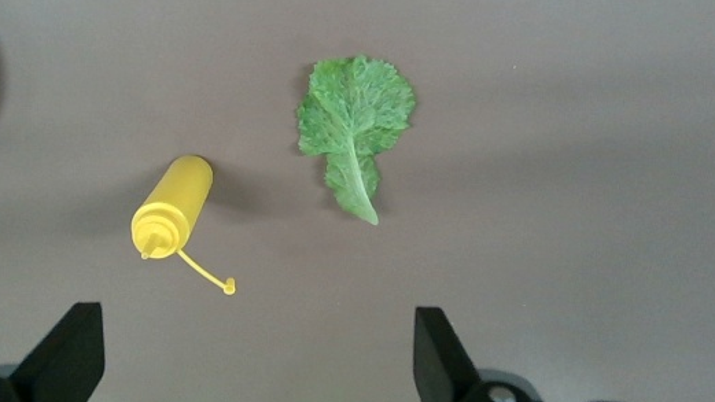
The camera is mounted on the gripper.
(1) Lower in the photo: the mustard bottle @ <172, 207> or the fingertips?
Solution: the fingertips
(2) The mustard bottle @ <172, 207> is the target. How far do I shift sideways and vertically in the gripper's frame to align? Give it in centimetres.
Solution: left 8.9 and down 3.8
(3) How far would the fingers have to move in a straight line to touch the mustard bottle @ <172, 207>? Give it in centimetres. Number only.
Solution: 28.4
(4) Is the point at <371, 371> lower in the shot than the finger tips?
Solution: yes
